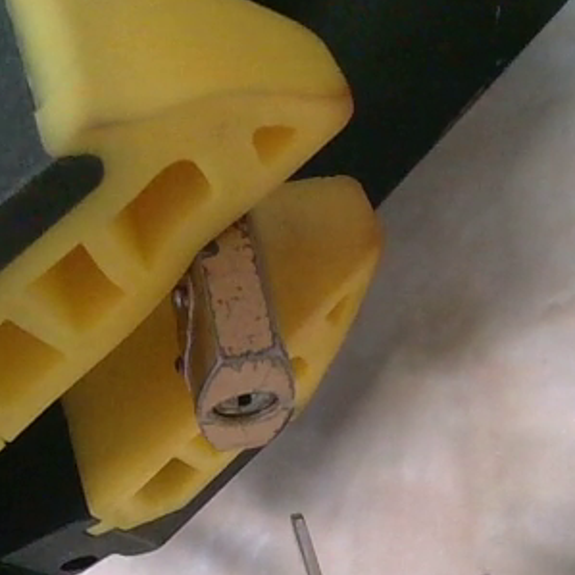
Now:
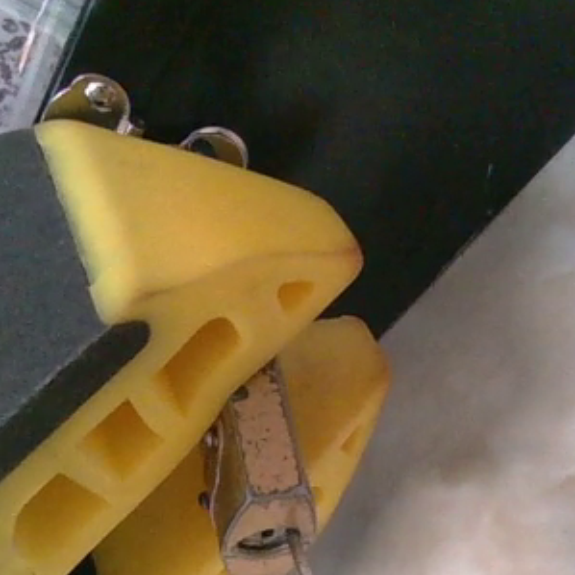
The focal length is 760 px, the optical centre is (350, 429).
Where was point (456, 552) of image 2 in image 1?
[437, 392]
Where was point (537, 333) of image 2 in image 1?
[531, 159]
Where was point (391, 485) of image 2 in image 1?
[378, 332]
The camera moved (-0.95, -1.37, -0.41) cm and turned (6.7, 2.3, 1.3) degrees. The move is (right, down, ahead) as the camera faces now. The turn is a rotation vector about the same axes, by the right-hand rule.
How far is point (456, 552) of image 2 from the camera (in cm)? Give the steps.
Same point in image 1: (437, 392)
Lens distortion: small
With the camera's turn undone = (437, 392) rotated by (-6.7, -2.3, -1.3) degrees = (406, 479)
Shift in y = 479 - 552 = -73 px
Pixels from centre = 479 - 429 = 50 px
Depth = (focal length * move down - pixels from centre * move ahead) / shift = (760 * (-1.37) - 50 * (-0.41)) / (-73) = (-1041.2 - (-20.5)) / (-73) = -1020.7 / (-73) = 14.0 cm
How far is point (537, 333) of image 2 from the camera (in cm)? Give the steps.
Same point in image 1: (531, 159)
Lens distortion: small
With the camera's turn undone = (531, 159) rotated by (-6.7, -2.3, -1.3) degrees = (489, 254)
Shift in y = 254 - 333 = -79 px
Pixels from centre = 254 - 429 = -175 px
Depth = (focal length * move down - pixels from centre * move ahead) / shift = (760 * (-1.37) - (-175) * (-0.41)) / (-79) = (-1041.2 - 71.75) / (-79) = -1112.95 / (-79) = 14.1 cm
